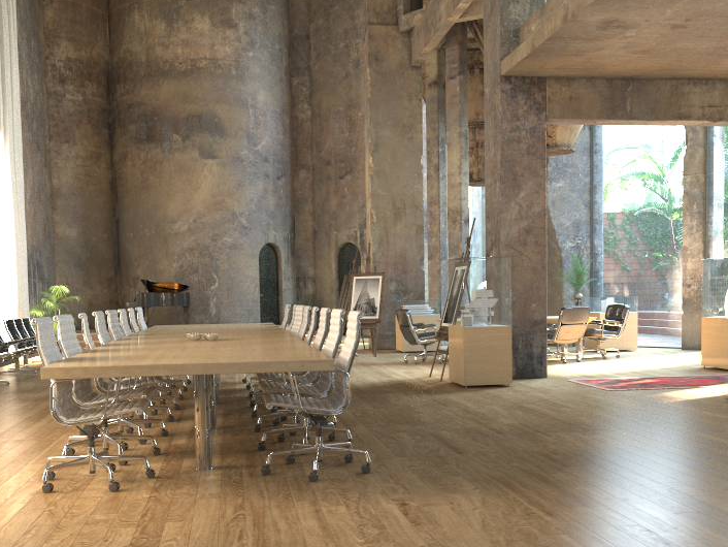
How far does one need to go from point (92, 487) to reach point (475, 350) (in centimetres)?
609

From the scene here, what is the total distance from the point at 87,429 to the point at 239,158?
64.9 feet

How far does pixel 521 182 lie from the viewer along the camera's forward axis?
463 inches

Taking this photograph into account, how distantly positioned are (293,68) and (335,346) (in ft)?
70.2

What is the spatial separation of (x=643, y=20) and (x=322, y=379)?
5.32 m

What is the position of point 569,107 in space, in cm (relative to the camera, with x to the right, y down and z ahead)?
(264, -210, 1186)

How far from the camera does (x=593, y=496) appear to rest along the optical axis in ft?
15.9

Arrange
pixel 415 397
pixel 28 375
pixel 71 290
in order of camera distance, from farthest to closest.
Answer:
pixel 71 290
pixel 28 375
pixel 415 397

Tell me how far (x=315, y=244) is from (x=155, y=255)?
4728mm

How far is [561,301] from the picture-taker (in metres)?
18.6

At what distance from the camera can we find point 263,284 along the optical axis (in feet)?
83.1

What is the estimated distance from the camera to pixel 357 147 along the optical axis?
83.6 feet

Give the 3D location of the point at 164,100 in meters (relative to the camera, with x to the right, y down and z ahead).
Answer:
(-5.26, -4.51, 24.52)

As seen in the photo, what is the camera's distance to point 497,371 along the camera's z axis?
10696 mm

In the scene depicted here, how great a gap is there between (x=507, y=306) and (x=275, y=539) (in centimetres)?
5368

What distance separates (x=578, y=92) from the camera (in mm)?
11890

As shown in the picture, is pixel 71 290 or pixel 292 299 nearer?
pixel 71 290

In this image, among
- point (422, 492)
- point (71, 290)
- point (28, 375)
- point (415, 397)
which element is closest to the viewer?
point (422, 492)

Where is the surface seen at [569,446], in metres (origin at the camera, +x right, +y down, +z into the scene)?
(1.49, 1.25, 6.47)

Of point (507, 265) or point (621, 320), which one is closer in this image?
point (621, 320)

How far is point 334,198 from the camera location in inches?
1020

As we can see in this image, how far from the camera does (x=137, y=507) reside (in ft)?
15.8

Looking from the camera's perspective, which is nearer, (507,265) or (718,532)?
(718,532)
